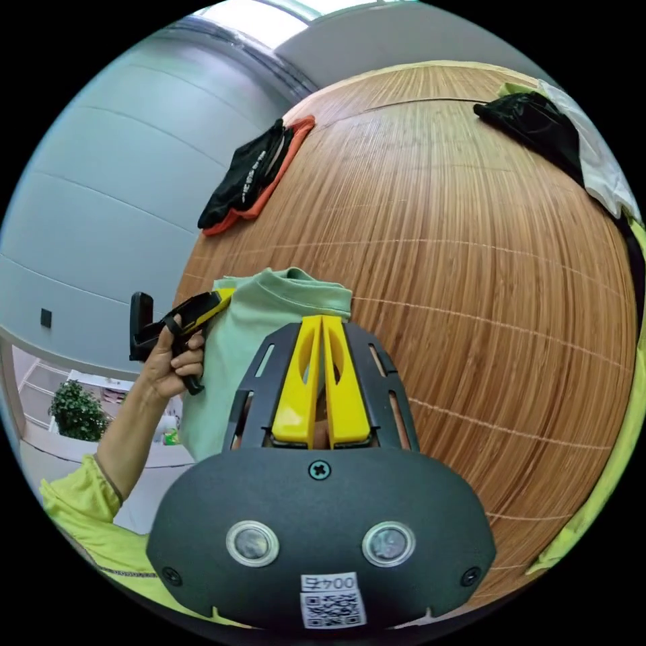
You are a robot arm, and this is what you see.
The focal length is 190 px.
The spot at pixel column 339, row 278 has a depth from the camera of 0.199 m.
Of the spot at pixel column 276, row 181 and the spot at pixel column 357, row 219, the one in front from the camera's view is the spot at pixel column 357, row 219.
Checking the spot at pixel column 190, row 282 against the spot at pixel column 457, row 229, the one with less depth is the spot at pixel column 457, row 229.
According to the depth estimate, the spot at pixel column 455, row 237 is 0.134 m from the camera.
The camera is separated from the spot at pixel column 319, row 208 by 0.243 m.
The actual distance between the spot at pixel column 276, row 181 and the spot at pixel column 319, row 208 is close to 0.220 m.
